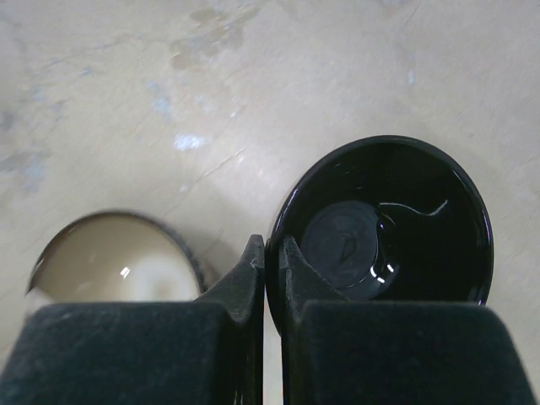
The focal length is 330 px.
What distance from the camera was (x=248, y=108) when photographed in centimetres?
23.5

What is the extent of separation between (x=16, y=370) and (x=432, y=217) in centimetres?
17.2

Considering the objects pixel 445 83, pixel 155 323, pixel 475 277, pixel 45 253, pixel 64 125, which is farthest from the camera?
pixel 64 125

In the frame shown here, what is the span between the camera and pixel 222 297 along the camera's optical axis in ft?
0.265

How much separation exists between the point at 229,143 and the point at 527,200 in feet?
0.640

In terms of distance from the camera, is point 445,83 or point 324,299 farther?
point 445,83

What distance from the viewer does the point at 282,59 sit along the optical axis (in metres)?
0.233

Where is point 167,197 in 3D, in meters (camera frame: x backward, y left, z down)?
(-0.242, 0.079, -0.007)

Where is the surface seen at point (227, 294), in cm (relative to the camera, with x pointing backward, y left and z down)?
(-8.2, 1.2, 2.2)

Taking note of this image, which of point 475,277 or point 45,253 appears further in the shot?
point 45,253

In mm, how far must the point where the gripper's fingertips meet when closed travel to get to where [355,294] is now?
66

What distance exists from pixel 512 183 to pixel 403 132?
0.073 m

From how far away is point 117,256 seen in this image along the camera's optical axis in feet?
0.728

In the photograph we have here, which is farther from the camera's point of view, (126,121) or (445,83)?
(126,121)

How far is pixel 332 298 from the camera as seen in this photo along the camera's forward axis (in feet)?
0.263

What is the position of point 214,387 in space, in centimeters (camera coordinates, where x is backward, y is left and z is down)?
(-3.6, 0.7, 2.0)

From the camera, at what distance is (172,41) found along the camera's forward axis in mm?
250

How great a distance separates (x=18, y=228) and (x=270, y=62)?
239 mm

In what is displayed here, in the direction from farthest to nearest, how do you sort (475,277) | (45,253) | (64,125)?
1. (64,125)
2. (45,253)
3. (475,277)

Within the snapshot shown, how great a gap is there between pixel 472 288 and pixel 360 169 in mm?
76

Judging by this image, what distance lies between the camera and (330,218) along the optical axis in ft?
0.590

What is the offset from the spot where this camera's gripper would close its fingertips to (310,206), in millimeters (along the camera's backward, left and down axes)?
(-17, -19, -16)

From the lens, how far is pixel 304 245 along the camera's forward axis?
0.175 metres

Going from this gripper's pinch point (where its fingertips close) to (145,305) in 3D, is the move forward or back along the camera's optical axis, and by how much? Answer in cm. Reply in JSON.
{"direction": "back", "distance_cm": 11.4}

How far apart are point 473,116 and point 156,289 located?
0.239 m

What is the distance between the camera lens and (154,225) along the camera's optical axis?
17.8 cm

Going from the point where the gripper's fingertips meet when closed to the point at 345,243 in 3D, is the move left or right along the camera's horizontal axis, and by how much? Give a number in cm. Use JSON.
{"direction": "right", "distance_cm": 4.0}
